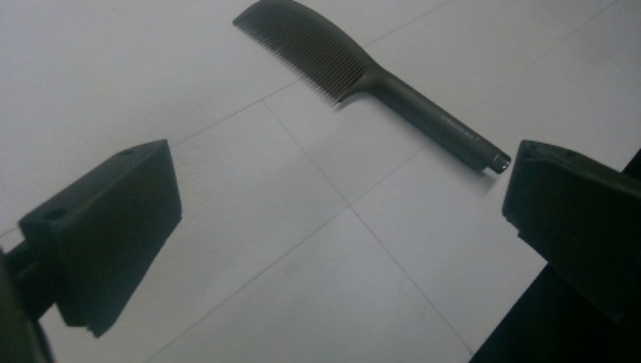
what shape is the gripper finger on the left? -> it's a chunky, angular wedge shape.
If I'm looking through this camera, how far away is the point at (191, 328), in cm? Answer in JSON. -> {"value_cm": 16.3}
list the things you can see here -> a comb, two gripper fingers, a pale lined surface
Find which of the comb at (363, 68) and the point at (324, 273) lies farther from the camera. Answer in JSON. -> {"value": "comb at (363, 68)"}
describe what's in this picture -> a dark comb with a long handle lies on a pale surface marked with thin lines, with two black gripper fingers at the sides.
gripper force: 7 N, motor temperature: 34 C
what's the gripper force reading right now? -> 7 N
